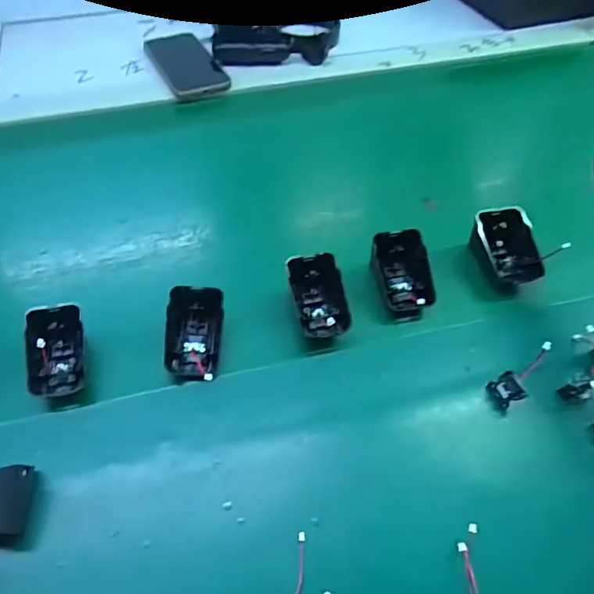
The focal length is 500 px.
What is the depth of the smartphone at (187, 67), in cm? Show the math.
Opposite edges: (144, 42), (230, 88)
Physical size parallel to the image plane ≈ 13.4 cm
Apparent size = √((230 − 144)² + (88 − 42)²) = 98 px
Depth = focal length × physical size ÷ apparent size = 500 × 13.4 ÷ 98 = 68.4 cm
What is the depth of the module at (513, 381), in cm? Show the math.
Opposite edges: (486, 394), (553, 346)
Physical size parallel to the image plane ≈ 6.1 cm
Apparent size = √((553 − 486)² + (394 − 346)²) = 82 px
Depth = focal length × physical size ÷ apparent size = 500 × 6.1 ÷ 82 = 37.2 cm
